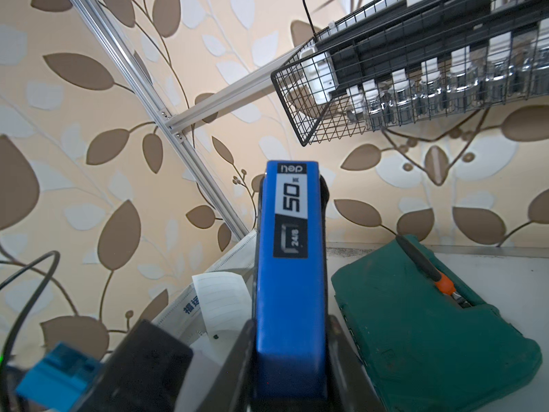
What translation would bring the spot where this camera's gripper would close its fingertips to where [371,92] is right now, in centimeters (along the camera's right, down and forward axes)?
(9.3, -15.5, 12.9)

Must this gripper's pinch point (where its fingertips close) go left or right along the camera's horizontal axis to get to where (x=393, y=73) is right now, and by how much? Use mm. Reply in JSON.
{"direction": "right", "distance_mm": 106}

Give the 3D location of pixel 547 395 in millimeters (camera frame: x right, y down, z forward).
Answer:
(326, 211, 263)

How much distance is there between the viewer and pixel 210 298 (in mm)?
296

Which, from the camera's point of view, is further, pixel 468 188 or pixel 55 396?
pixel 468 188

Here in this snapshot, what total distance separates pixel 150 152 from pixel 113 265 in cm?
27.4

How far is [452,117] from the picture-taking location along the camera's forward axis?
337 mm

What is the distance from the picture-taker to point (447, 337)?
11.96 inches

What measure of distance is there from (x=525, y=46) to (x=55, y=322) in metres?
0.766

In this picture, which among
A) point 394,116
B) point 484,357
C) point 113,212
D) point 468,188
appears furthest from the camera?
point 113,212

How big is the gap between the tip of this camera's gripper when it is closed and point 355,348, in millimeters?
367

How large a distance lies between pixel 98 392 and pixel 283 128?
0.469 metres

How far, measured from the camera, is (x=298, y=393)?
0.241 ft

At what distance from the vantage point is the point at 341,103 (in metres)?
0.248

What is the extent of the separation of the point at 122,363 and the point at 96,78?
665 mm

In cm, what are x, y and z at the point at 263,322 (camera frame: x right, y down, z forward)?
(-0.3, 3.7, 8.0)

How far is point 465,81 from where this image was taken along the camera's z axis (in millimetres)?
185

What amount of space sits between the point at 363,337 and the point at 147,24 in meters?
0.707

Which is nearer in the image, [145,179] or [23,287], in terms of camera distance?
[23,287]

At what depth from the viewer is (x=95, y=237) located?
20.94 inches

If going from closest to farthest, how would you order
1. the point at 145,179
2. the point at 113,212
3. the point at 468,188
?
the point at 468,188
the point at 113,212
the point at 145,179

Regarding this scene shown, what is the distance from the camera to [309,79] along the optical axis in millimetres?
241

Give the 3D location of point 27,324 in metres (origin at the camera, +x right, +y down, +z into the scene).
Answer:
(-0.453, 0.203, 0.452)

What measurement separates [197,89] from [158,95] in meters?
0.147

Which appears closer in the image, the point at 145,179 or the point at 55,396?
the point at 55,396

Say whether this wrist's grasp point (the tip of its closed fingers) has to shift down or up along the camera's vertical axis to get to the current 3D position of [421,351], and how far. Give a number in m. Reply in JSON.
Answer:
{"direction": "down", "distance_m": 0.135}

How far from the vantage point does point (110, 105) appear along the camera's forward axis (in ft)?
1.857
